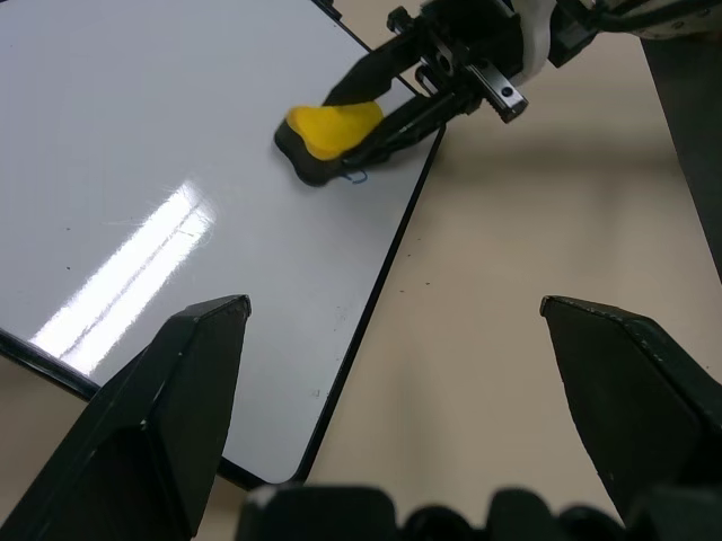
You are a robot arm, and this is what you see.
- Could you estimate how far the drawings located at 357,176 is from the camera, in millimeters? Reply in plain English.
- The drawings located at 357,176 has a depth from the camera of 242 mm.
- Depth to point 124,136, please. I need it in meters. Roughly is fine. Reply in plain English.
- The camera sees point 124,136 at a depth of 0.17 m.
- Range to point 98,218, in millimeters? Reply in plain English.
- The z-distance from the camera to point 98,218 is 155 mm.
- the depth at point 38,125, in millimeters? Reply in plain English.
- The range from the camera to point 38,125 is 157 mm.
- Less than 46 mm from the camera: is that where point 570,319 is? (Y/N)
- N
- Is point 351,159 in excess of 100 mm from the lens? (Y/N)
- Y
